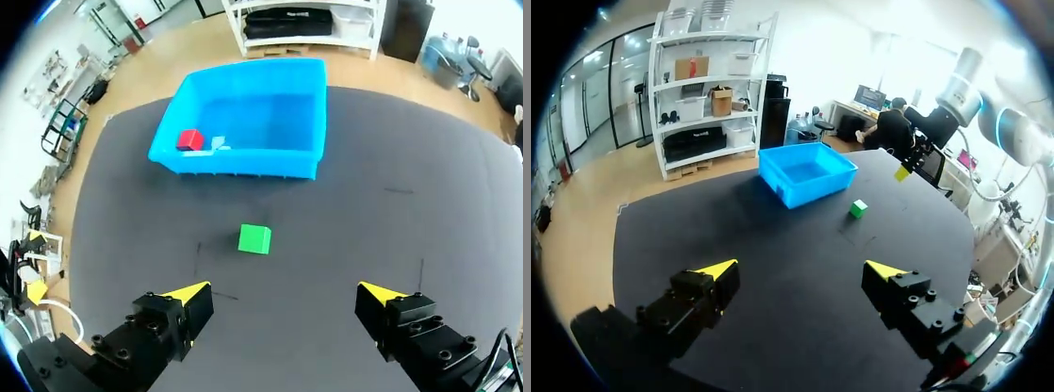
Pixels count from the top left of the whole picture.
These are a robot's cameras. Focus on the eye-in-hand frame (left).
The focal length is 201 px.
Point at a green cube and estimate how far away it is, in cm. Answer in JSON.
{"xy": [255, 238], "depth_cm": 21.7}
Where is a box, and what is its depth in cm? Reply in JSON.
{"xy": [240, 166], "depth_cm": 23.1}
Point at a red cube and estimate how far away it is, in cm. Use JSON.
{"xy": [189, 139], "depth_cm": 25.2}
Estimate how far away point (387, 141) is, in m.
0.253
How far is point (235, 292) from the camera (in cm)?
23.6
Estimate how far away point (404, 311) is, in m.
0.061
